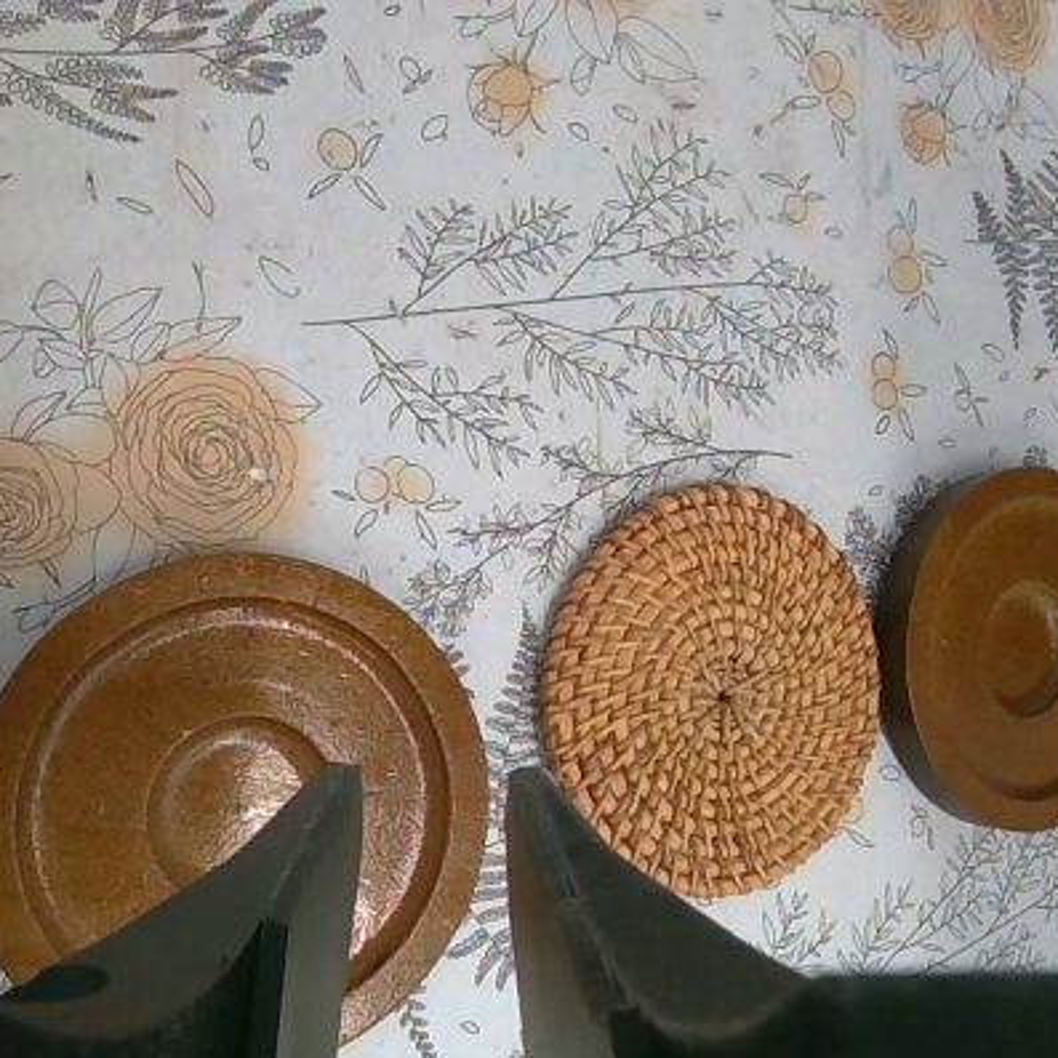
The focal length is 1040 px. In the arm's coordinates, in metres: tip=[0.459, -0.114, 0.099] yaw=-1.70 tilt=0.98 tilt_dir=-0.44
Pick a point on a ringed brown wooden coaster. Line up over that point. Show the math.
Ringed brown wooden coaster: pixel (201, 686)
Spot straight below the gripper: (279, 752)
Offset right in the image ≈ -0.017 m
Offset up in the image ≈ 0.014 m
Image right, in the arm's axes = (cos(yaw), sin(yaw)) = (cos(-1.70), sin(-1.70)) = (-0.129, -0.992)
Image up, in the arm's axes = (-sin(yaw), cos(yaw)) = (0.992, -0.129)
Move = offset right × image right + offset up × image up = -0.017 × (-0.129, -0.992) + 0.014 × (0.992, -0.129) = (0.016, 0.015) m
Target = tip + move = (0.459, -0.114) + (0.016, 0.015) = (0.475, -0.099) m
Length of the move = √(0.016² + 0.015²) = 0.022 m
Lined up before the move (within 0.02 m)? 0.022 ≥ 0.02, so no
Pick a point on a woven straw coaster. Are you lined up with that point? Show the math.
Woven straw coaster: pixel (710, 664)
Spot straight below the gripper: (279, 752)
Offset right in the image ≈ 0.112 m
Offset up in the image ≈ 0.021 m
Image right, in the arm's axes = (cos(yaw), sin(yaw)) = (cos(-1.70), sin(-1.70)) = (-0.129, -0.992)
Image up, in the arm's axes = (-sin(yaw), cos(yaw)) = (0.992, -0.129)
Move = offset right × image right + offset up × image up = 0.112 × (-0.129, -0.992) + 0.021 × (0.992, -0.129) = (0.006, -0.114) m
Target = tip + move = (0.459, -0.114) + (0.006, -0.114) = (0.465, -0.228) m
Length of the move = √(0.006² + (-0.114)²) = 0.114 m
Lined up (within 0.02 m)? 0.114 ≥ 0.02, so no
